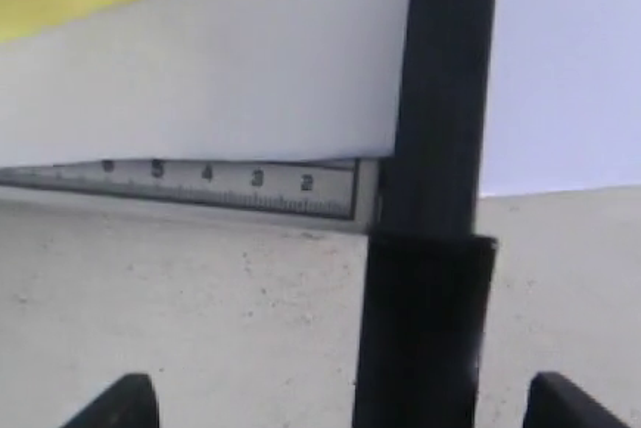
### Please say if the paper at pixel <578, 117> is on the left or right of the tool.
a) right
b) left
a

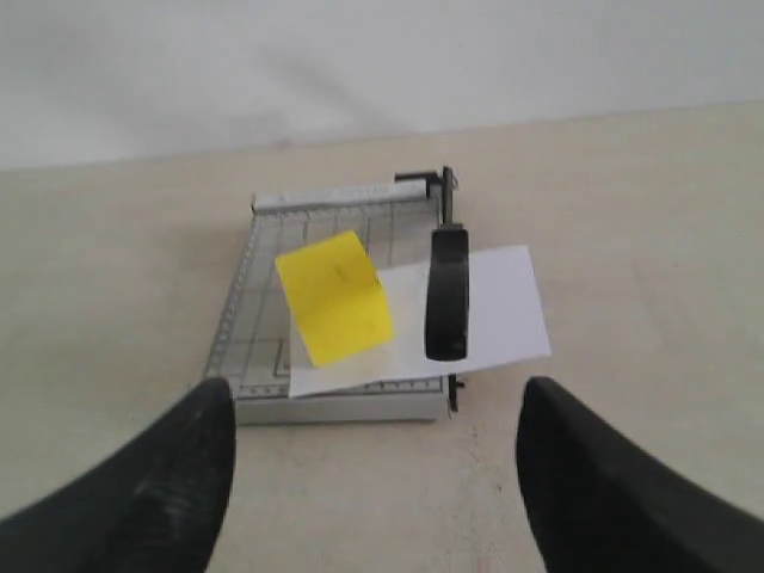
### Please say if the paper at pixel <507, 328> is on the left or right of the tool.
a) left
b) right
b

